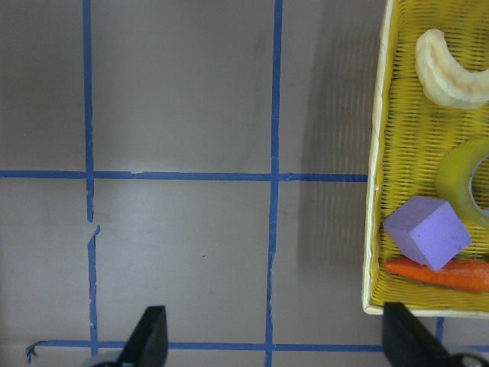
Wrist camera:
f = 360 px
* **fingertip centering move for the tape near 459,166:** 24.1 cm right, 5.2 cm up.
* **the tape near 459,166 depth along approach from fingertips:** 27.1 cm.
